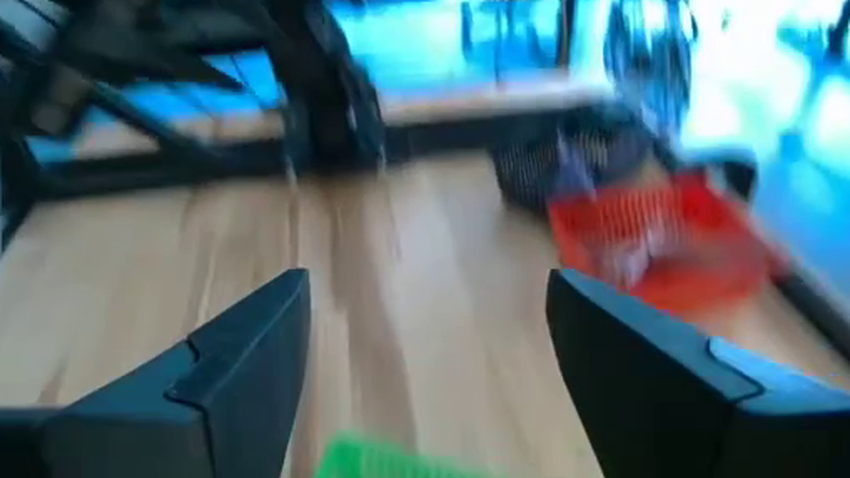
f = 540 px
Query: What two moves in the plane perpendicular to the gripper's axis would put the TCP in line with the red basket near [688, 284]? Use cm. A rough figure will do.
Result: To line the gripper up with the red basket near [688, 284] in its own frame, it should move 22cm right and 15cm down.
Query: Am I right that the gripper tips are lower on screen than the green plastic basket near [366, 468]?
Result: Nope.
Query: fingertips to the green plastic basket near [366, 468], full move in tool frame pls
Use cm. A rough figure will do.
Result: Move the gripper 2cm left, 21cm down and 15cm forward.
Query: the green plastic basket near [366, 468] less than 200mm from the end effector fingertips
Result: nope
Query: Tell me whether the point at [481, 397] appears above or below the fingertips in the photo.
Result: The point at [481, 397] appears below the fingertips in the photo.
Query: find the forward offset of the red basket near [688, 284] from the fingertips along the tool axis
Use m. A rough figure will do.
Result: It's 0.27m.
